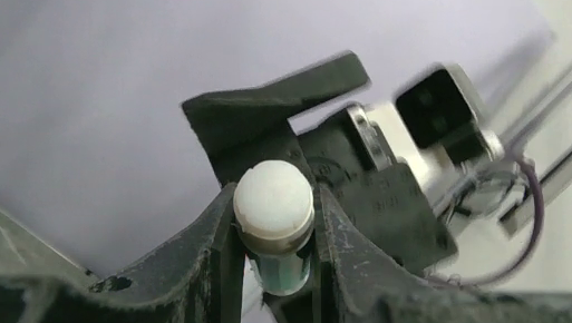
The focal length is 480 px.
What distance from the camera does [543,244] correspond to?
111.2 centimetres

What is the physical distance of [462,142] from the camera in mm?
278

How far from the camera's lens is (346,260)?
88mm

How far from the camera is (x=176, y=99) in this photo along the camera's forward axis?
31.51 inches

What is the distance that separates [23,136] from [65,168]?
0.082 metres

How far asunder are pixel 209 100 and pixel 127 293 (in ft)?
0.437

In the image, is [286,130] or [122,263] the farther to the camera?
[122,263]

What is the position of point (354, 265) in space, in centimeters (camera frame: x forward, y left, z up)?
(8.6, -1.2, -1.8)

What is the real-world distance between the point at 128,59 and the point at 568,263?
1078 mm

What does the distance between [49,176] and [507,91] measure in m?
0.831

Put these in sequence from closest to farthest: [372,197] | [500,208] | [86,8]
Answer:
[372,197], [500,208], [86,8]

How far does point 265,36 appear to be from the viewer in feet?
2.590

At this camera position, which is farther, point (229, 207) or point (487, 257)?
point (487, 257)

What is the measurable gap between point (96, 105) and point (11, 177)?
0.189 meters

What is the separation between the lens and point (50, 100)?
0.782 m

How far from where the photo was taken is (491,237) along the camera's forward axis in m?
1.085

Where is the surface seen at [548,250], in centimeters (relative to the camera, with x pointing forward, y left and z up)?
(111.9, -61.8, -20.9)

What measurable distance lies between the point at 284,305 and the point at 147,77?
2.097 ft

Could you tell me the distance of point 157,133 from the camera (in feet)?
2.660

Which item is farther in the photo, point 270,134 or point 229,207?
point 270,134

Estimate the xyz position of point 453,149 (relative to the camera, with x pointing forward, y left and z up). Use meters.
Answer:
(0.282, -0.099, 0.007)

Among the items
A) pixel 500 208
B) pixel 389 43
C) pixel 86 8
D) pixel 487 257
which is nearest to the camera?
pixel 500 208

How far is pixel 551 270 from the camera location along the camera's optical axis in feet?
3.726
